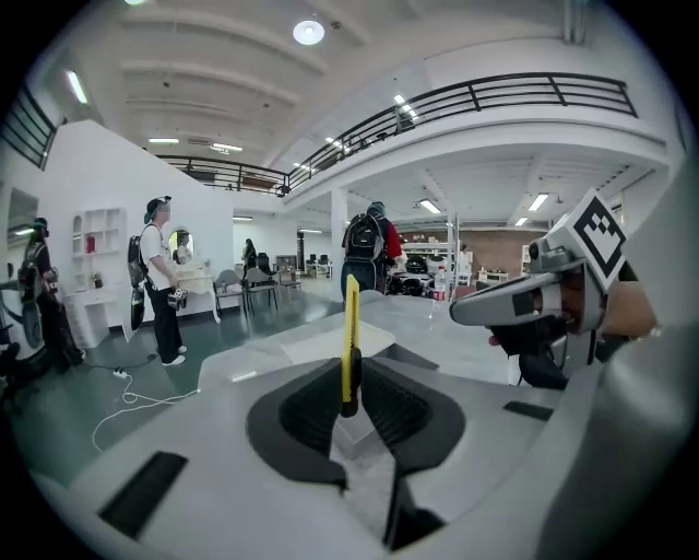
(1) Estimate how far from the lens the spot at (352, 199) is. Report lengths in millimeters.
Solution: About 4010 mm.
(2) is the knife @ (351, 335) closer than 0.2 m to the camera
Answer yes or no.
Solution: Yes.
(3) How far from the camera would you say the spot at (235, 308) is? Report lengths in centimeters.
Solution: Looks like 273.0 cm.
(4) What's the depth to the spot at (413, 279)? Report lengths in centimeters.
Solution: Roughly 265.6 cm.
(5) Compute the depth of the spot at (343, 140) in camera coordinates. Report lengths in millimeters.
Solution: Approximately 2995 mm.
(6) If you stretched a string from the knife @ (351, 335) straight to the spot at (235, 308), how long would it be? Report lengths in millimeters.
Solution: approx 3425 mm
